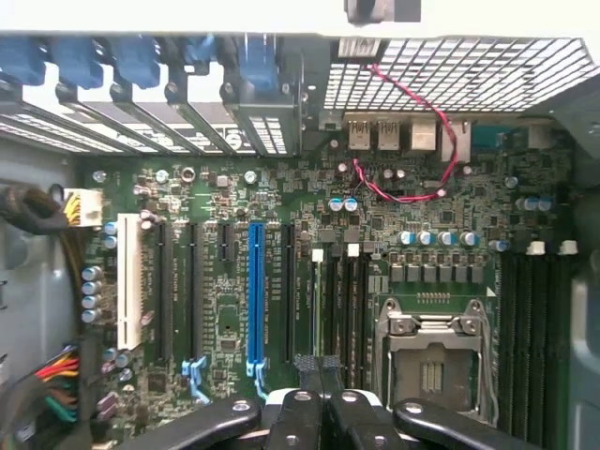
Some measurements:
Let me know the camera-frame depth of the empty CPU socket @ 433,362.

Close to 24.2 cm.

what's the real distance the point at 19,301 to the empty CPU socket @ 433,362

Just about 25.1 cm.

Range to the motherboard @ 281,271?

The motherboard @ 281,271 sits about 24.1 cm away.

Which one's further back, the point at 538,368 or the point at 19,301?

I'd go with the point at 538,368.

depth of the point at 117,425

Roughly 24.8 cm from the viewpoint.

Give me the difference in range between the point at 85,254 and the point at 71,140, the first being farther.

Just about 4.9 cm.

